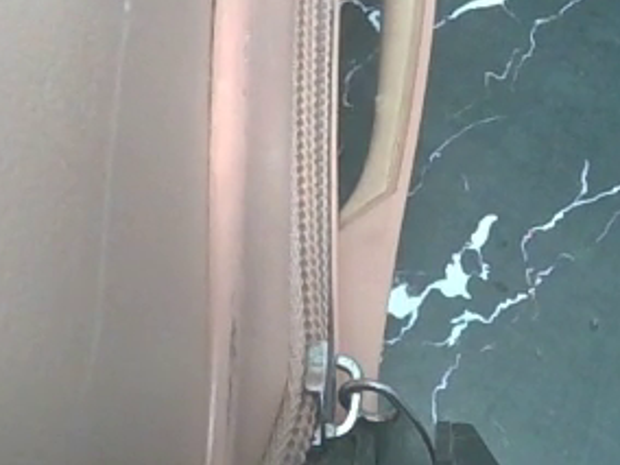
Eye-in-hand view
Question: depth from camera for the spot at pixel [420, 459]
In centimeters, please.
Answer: Looks like 24.0cm.

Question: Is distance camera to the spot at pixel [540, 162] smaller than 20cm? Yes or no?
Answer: No.

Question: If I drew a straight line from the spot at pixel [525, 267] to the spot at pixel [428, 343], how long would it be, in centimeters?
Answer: Close to 3.4cm.

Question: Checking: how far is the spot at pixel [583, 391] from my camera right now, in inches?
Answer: Looks like 9.6in.

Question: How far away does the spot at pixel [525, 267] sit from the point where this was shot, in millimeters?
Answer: It's 255mm away.

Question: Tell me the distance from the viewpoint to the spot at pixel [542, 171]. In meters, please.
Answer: Depth: 0.263m.

